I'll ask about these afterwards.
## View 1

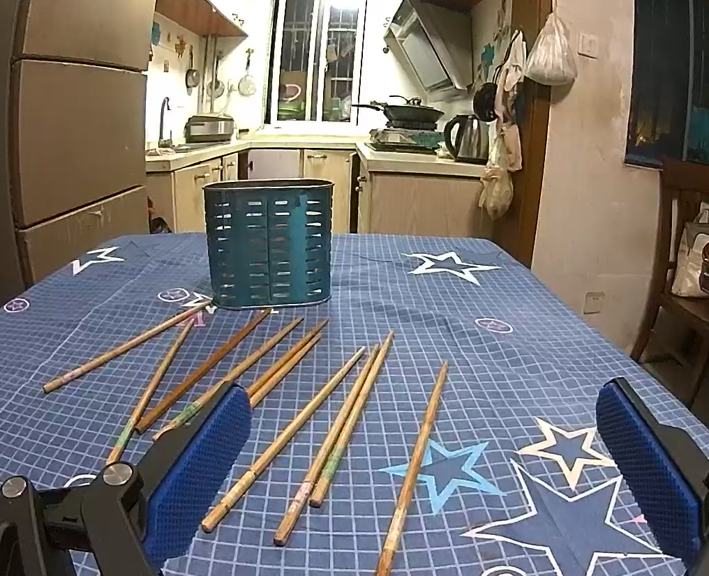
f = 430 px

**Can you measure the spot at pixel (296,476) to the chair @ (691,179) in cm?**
186

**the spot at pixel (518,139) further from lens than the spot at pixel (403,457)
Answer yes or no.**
yes

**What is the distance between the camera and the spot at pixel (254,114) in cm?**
322

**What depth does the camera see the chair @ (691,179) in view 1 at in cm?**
133

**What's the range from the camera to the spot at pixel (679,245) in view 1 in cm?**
136

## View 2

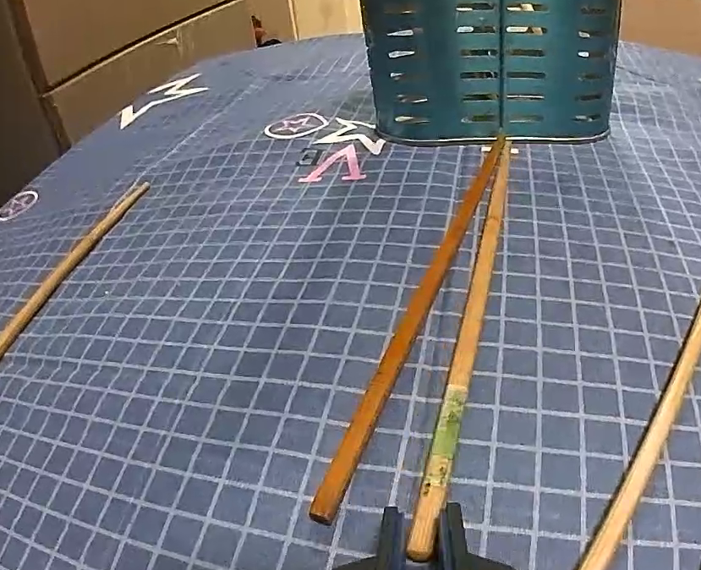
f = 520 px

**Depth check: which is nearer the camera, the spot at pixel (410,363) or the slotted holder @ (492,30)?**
spot at pixel (410,363)

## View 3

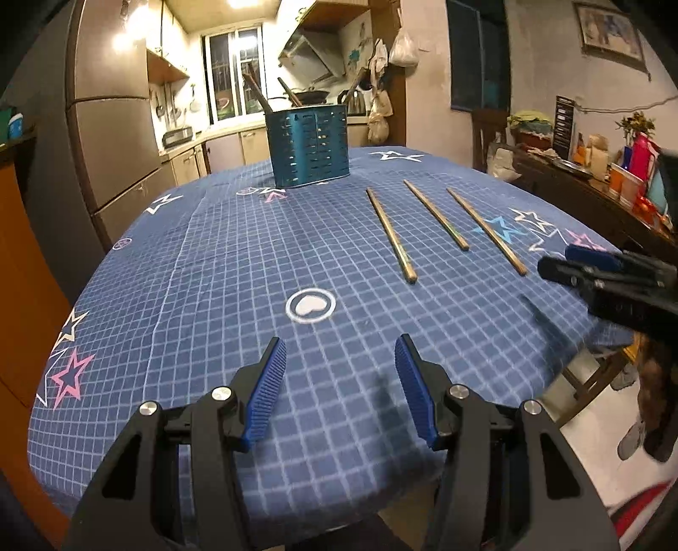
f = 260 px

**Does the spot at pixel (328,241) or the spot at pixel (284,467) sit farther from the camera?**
spot at pixel (328,241)

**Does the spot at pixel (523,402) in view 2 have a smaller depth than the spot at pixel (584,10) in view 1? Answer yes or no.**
yes

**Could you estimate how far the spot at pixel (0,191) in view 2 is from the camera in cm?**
77

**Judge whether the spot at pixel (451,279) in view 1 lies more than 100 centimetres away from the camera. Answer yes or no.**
no

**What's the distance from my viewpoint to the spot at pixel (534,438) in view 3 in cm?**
5

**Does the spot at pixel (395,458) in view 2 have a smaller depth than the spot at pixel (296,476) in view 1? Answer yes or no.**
yes

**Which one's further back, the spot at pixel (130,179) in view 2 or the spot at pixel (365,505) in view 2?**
spot at pixel (130,179) in view 2

